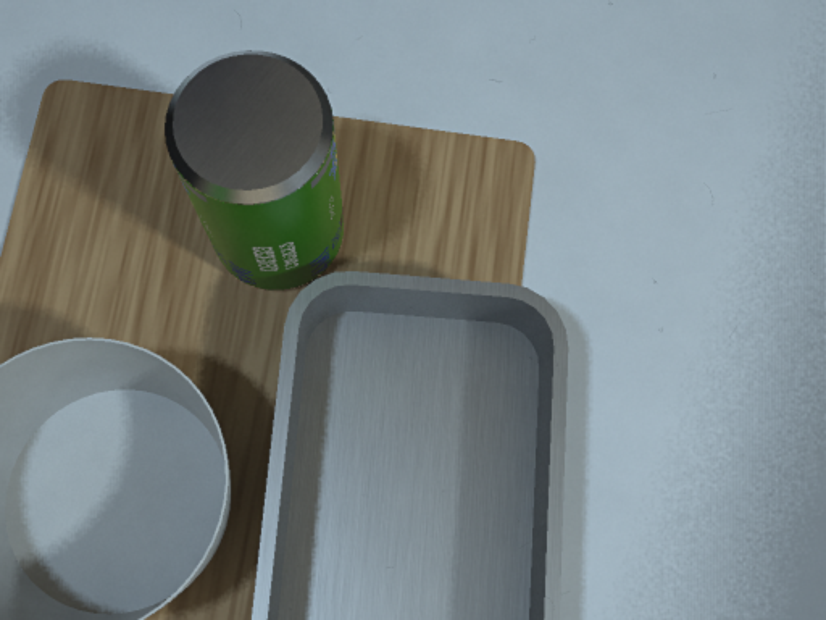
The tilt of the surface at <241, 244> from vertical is 0°.
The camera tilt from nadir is 16°.
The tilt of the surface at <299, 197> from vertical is 1°.
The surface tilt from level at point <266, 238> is 90°.
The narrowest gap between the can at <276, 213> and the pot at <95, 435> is 57 millimetres.
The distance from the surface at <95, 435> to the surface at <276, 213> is 155 millimetres.
